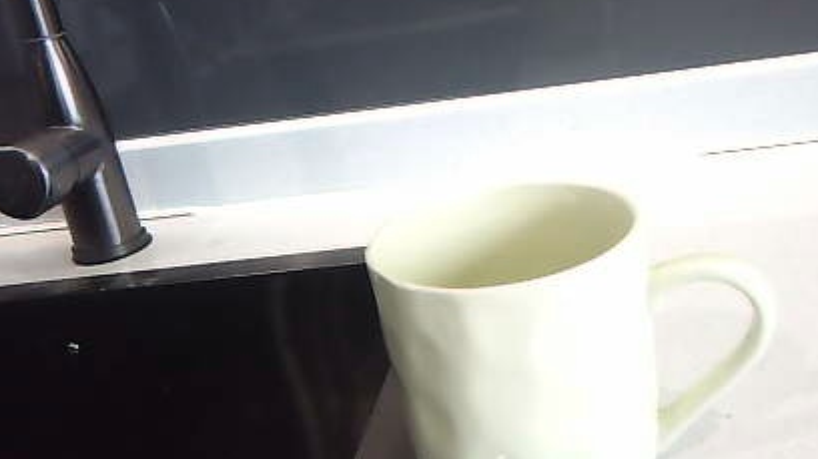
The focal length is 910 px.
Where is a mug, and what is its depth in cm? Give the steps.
Location: (520, 355)
Opposite edges: (406, 395), (770, 292)
Size in the image = √((770 − 406)² + (395 − 292)²) = 378 px
True size ≈ 11.9 cm
Distance from the camera = focal length × true size ÷ size in the image = 910 × 11.9 ÷ 378 = 28.6 cm
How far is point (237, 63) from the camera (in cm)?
63.0
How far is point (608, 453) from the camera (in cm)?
28.6
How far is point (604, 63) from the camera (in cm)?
61.8
